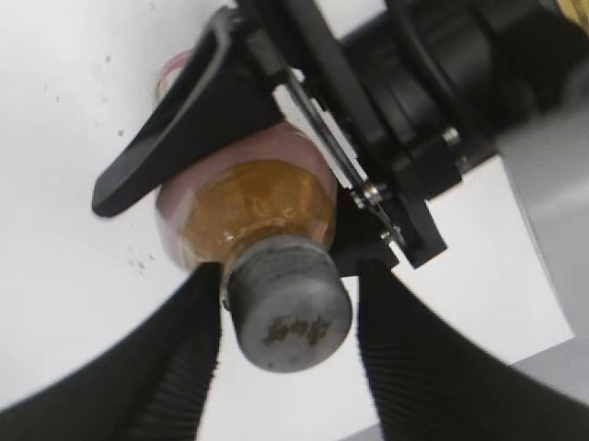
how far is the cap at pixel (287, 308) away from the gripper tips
It's 0.017 m.

